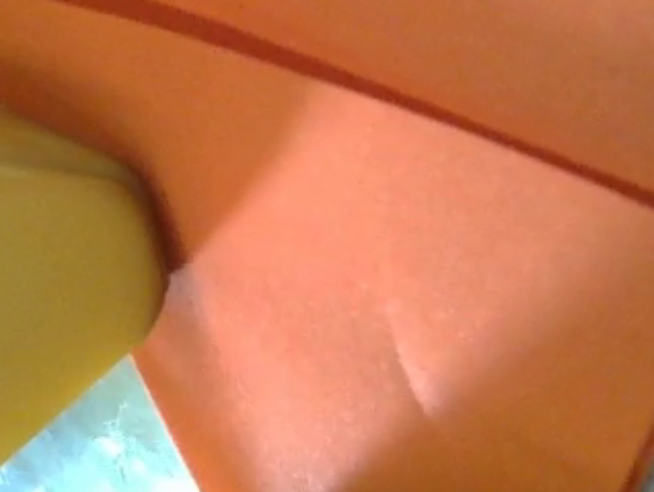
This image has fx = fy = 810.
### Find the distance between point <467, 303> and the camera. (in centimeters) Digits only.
6.0

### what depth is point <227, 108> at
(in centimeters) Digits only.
6.7

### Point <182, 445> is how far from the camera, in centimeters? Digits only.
9.5

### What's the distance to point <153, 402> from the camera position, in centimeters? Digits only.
9.5

